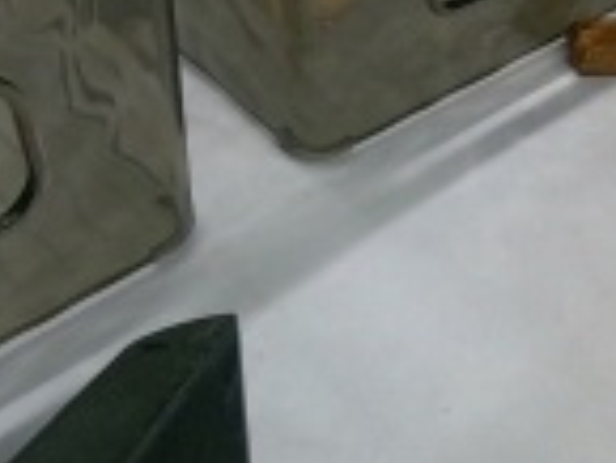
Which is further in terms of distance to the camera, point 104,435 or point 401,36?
point 401,36

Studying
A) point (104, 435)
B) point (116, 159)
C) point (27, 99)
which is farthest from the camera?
point (116, 159)

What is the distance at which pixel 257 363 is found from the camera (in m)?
0.19

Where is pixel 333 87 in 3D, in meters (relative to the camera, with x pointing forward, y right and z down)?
(0.216, 0.007, -0.033)

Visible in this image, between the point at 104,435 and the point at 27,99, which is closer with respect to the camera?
the point at 104,435

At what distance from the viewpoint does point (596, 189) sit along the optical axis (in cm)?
22.9

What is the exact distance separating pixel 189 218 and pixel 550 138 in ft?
0.32

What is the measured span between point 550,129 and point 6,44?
0.470 feet

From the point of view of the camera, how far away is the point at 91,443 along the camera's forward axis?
0.07 meters

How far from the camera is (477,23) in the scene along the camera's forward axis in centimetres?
23.5

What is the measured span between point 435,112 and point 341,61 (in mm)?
44

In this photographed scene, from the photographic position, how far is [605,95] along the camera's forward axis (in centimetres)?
25.6

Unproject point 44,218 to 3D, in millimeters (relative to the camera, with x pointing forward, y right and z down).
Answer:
(179, -46, -2)

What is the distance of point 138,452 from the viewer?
7.4 cm

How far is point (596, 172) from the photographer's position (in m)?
0.23

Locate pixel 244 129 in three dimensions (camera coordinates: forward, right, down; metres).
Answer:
(0.239, -0.014, -0.025)

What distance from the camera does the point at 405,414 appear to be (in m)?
0.18

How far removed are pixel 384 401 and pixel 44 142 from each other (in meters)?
0.08

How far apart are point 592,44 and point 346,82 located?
3.32 inches

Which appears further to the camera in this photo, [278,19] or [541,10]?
[541,10]

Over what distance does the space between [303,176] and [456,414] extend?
2.93 inches

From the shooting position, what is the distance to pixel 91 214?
187 millimetres

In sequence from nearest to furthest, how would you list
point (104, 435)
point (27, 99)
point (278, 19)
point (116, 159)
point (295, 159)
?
1. point (104, 435)
2. point (27, 99)
3. point (116, 159)
4. point (278, 19)
5. point (295, 159)
